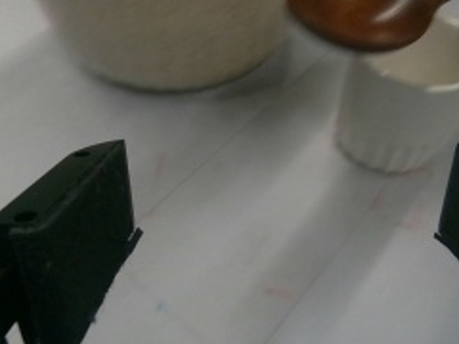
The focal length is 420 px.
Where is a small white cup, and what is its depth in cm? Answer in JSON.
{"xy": [410, 85], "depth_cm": 18.5}
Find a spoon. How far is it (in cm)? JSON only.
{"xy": [368, 16], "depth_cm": 16.2}
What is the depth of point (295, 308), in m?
0.201
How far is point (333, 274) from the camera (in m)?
0.211
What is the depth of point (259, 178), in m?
0.241
